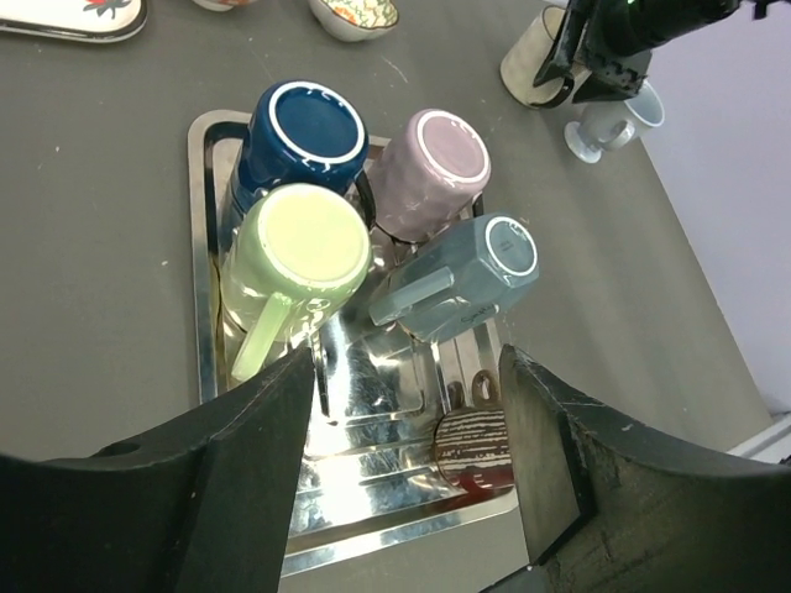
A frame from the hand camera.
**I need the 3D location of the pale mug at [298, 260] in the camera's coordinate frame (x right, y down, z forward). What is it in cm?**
(-6.2, -2.2, 28.8)

